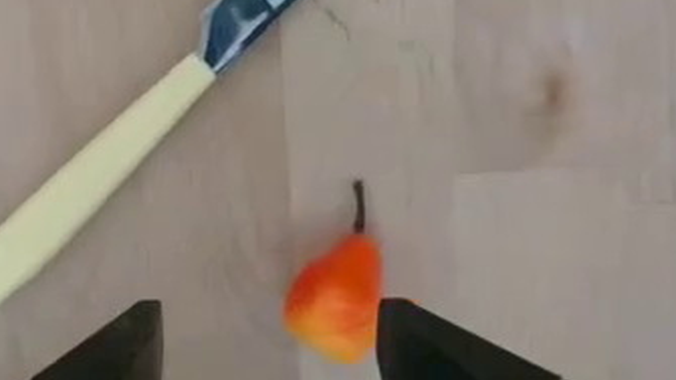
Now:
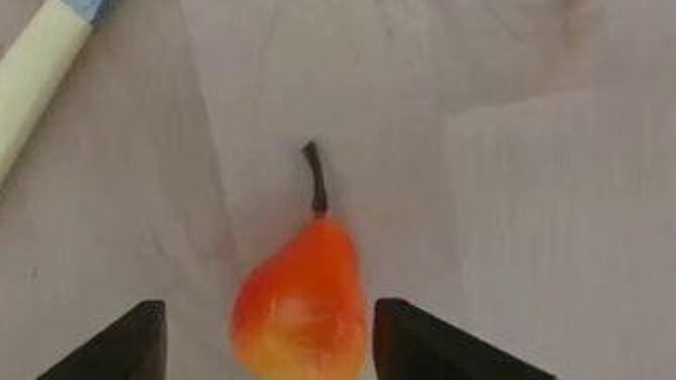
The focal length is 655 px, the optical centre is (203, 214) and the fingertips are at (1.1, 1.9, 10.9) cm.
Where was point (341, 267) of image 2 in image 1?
[370, 270]
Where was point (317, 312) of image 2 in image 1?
[349, 300]
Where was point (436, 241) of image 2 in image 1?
[440, 261]
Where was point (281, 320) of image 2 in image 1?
[322, 303]
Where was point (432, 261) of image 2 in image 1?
[437, 274]
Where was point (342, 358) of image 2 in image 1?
[362, 334]
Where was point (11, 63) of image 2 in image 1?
[150, 97]
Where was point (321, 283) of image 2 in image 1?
[354, 280]
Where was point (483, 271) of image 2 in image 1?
[471, 286]
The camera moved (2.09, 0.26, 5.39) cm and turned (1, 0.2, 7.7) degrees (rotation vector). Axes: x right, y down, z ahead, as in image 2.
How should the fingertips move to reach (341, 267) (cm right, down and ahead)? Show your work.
Match in image 1: (370, 270)
Lens distortion: small
Corrected for the turn = (370, 270) rotated by (-1, -0.2, -7.7) degrees = (375, 259)
Parallax in x = 375 - 341 = 34 px
Pixels from centre = 375 - 203 = 172 px
Depth = (focal length * move right - pixels from centre * move ahead) / parallax = (655 * 2.09 - 172 * 5.39) / 34 = (1368.95 - 927.08) / 34 = 441.87 / 34 = 13.0 cm
Right of the camera = (x - centre x) * depth / focal length = (341 - 203) * 13.0 / 655 = 2.7 cm
Down from the camera = (y - centre y) * depth / focal length = (267 - 214) * 13.0 / 655 = 1.1 cm
From the fingertips = (right, down, depth) - fingertips = (2.7, 1.1, 13.0) - (1.1, 1.9, 10.9) = (1.6, -0.8, 2.1) cm
Would closing now pinch that exact spot? no
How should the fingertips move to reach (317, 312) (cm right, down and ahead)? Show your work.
Match in image 1: (349, 300)
Lens distortion: small
Corrected for the turn = (349, 300) rotated by (-1, -0.2, -7.7) degrees = (358, 291)
Parallax in x = 358 - 317 = 41 px
Pixels from centre = 358 - 203 = 155 px
Depth = (focal length * move right - pixels from centre * move ahead) / parallax = (655 * 2.09 - 155 * 5.39) / 41 = (1368.95 - 835.45) / 41 = 533.5 / 41 = 13.0 cm
Right of the camera = (x - centre x) * depth / focal length = (317 - 203) * 13.0 / 655 = 2.3 cm
Down from the camera = (y - centre y) * depth / focal length = (312 - 214) * 13.0 / 655 = 1.9 cm
From the fingertips = (right, down, depth) - fingertips = (2.3, 1.9, 13.0) - (1.1, 1.9, 10.9) = (1.2, 0.0, 2.1) cm
Would closing now pinch that exact spot? no
